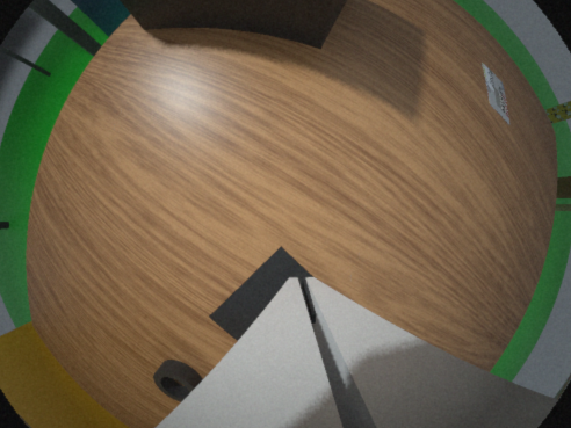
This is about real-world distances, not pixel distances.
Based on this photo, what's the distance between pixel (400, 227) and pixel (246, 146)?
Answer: Best guess: 130 mm.
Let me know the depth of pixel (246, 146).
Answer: Pixel (246, 146) sits about 139 mm away.
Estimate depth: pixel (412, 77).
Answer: Pixel (412, 77) sits about 139 mm away.
